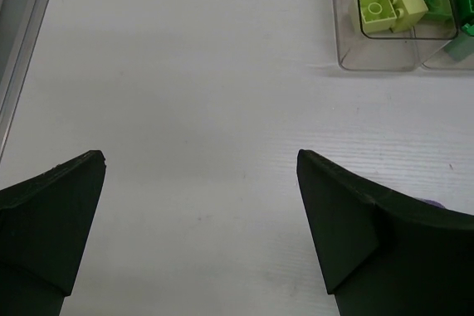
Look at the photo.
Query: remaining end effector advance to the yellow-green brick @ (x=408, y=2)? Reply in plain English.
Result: Only counting the approach direction, the yellow-green brick @ (x=408, y=2) is forward of the fingertip plane by 0.195 metres.
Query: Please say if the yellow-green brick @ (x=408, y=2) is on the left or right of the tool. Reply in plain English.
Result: Horizontally, the yellow-green brick @ (x=408, y=2) is offset from the gripper to the right.
